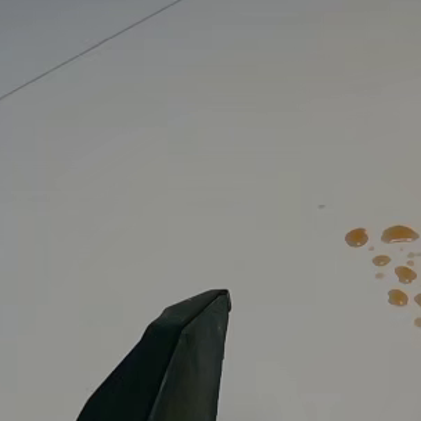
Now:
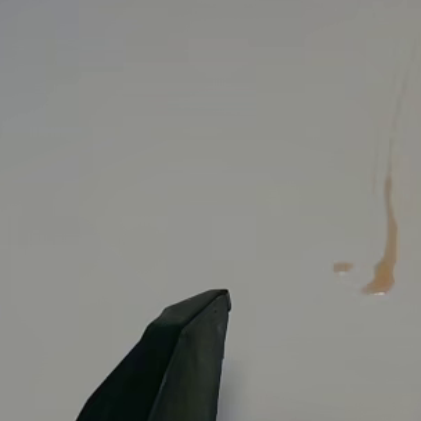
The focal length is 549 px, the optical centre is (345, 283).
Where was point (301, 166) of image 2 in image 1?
[339, 281]
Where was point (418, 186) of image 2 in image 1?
out of view
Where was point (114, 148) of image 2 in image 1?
[167, 268]
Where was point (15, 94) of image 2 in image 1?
[81, 220]
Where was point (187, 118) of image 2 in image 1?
[233, 237]
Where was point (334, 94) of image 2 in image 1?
[368, 209]
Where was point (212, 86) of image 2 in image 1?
[256, 205]
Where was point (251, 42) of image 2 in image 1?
[290, 162]
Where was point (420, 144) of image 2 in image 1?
out of view
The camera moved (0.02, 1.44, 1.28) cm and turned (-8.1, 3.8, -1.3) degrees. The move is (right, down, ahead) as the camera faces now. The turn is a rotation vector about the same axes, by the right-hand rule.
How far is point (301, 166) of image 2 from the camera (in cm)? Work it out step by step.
Match in image 1: (339, 281)
Lens distortion: small
Without the rotation = (339, 281) rotated by (8.1, -3.8, 1.3) degrees = (303, 202)
Shift in y = 202 - 166 = 36 px
Pixels from centre = 202 - 283 = -81 px
Depth = (focal length · move down - pixels from centre · move ahead) / shift = (549 · 1.44 - (-81) · 1.28) / 36 = (790.56 - (-103.68)) / 36 = 894.24 / 36 = 24.8 cm
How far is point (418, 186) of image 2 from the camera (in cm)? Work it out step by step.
Match in image 1: out of view, so can't triangulate
Depth by eye ≈ 23.9 cm
